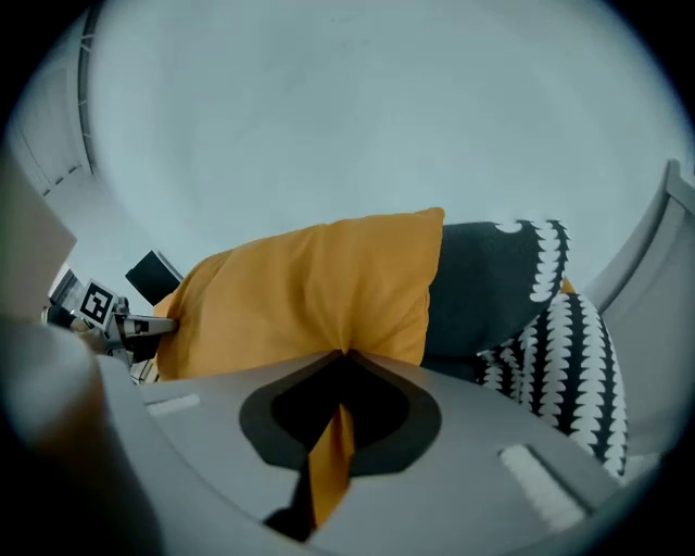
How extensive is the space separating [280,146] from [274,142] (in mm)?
16

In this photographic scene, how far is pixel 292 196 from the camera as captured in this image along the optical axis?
1.006ft

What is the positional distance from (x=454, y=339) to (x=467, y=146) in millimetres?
319

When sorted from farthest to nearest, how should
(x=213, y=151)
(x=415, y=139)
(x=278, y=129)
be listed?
(x=213, y=151) > (x=278, y=129) > (x=415, y=139)

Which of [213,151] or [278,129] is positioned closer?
[278,129]

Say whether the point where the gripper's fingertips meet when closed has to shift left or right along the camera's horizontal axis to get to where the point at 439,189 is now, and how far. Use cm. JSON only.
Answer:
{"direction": "right", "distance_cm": 14.8}

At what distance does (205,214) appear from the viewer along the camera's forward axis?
440 mm

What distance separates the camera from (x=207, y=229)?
502mm

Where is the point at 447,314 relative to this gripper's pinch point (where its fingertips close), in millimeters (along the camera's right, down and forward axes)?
(180, 15, 143)

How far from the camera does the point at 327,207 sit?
304 millimetres

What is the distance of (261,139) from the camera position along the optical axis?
0.230m

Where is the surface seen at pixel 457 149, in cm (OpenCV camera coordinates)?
(15.1, -17.0, 16.4)

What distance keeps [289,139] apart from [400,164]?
0.617 feet

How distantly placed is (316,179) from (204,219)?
19.69 inches

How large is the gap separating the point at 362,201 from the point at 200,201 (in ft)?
1.739

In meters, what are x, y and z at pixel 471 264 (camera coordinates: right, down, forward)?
(0.185, -0.015, 0.207)

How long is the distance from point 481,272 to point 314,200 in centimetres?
31.3

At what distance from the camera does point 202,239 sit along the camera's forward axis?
22.61 inches

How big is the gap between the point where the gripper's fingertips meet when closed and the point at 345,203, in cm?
25.6

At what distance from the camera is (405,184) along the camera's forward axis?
0.746 ft

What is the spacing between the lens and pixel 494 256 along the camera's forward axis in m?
0.188

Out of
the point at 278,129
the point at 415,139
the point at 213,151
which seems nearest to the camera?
the point at 415,139

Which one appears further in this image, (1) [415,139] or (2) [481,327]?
(2) [481,327]

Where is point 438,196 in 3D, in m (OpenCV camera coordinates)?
(0.142, -0.122, 0.221)

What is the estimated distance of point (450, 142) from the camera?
16.3cm

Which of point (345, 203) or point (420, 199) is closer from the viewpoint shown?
point (420, 199)

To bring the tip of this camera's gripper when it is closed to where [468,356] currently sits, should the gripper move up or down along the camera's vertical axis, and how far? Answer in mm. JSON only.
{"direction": "down", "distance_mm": 119}
